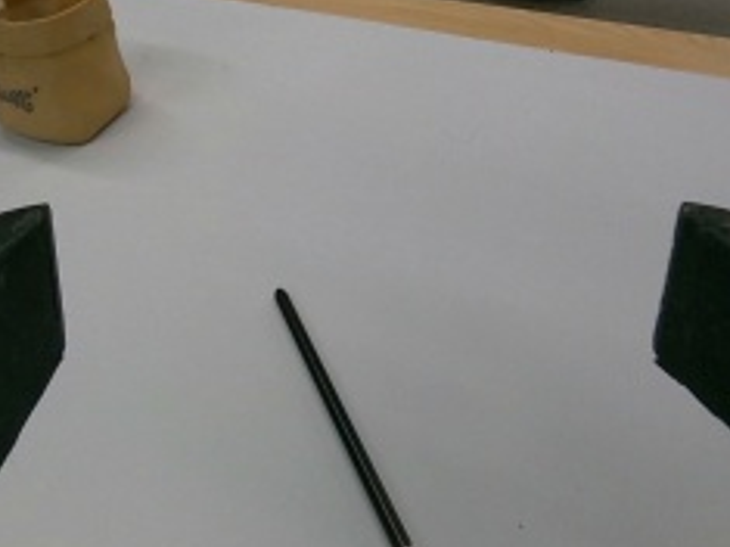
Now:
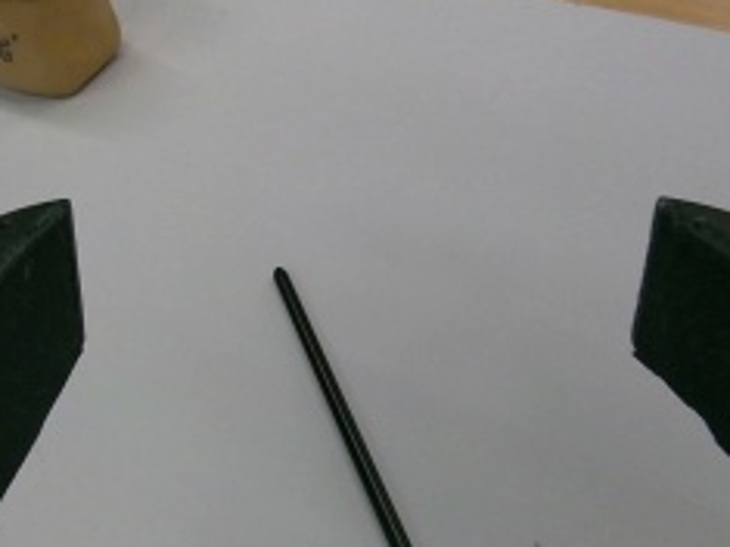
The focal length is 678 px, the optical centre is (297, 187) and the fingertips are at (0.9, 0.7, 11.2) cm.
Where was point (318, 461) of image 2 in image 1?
[318, 465]
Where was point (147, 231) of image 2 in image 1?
[154, 260]
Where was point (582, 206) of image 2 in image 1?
[571, 233]
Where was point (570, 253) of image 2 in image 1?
[562, 275]
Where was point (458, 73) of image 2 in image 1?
[445, 115]
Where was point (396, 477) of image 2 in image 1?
[396, 479]
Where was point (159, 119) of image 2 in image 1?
[167, 162]
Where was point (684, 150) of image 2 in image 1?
[660, 180]
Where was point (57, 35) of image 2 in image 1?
[73, 87]
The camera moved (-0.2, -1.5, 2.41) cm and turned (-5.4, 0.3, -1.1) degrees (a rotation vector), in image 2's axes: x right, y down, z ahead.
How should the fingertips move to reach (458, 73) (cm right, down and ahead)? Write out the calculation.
Same point in image 1: (445, 115)
Lens distortion: small
With the camera's turn undone = (445, 115) rotated by (5.4, -0.3, 1.1) degrees = (445, 53)
Disparity in y = 53 - 73 = -20 px
Pixels from centre = 53 - 187 = -134 px
Depth = (focal length · move down - pixels from centre · move ahead) / disparity = (678 · (-1.5) - (-134) · 2.41) / (-20) = (-1017 - (-322.94)) / (-20) = -694.06 / (-20) = 34.7 cm
Right of the camera = (x - centre x) · depth / focal length = (458 - 297) · 34.7 / 678 = 8.2 cm
Down from the camera = (y - centre y) · depth / focal length = (73 - 187) · 34.7 / 678 = -5.8 cm
Offset = (right, down, depth) - fingertips = (8.2, -5.8, 34.7) - (0.9, 0.7, 11.2) = (7.3, -6.5, 23.5) cm
Is that point where the fingertips would close? no
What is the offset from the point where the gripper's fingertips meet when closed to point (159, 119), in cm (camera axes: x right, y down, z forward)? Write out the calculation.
Same point in image 1: (167, 162)
Lens distortion: small
With the camera's turn undone = (167, 162) rotated by (5.4, -0.3, 1.1) degrees = (163, 95)
Disparity in y = 95 - 119 = -24 px
Pixels from centre = 95 - 187 = -92 px
Depth = (focal length · move down - pixels from centre · move ahead) / disparity = (678 · (-1.5) - (-92) · 2.41) / (-24) = (-1017 - (-221.72)) / (-24) = -795.28 / (-24) = 33.1 cm
Right of the camera = (x - centre x) · depth / focal length = (159 - 297) · 33.1 / 678 = -6.7 cm
Down from the camera = (y - centre y) · depth / focal length = (119 - 187) · 33.1 / 678 = -3.3 cm
Offset = (right, down, depth) - fingertips = (-6.7, -3.3, 33.1) - (0.9, 0.7, 11.2) = (-7.6, -4.0, 21.9) cm
Is that point where the fingertips would close? no
